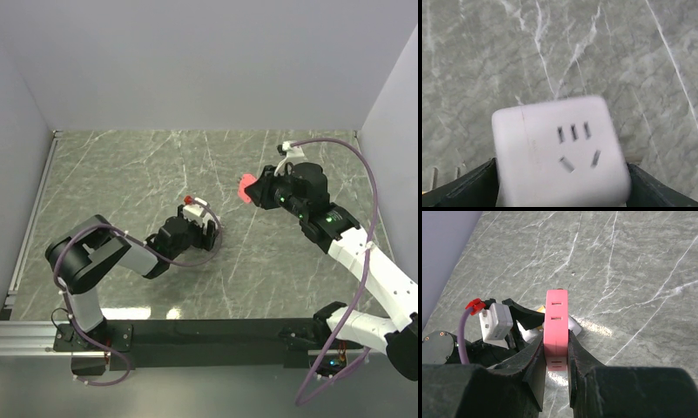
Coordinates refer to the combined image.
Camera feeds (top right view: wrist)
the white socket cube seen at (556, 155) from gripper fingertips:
0.027 m.
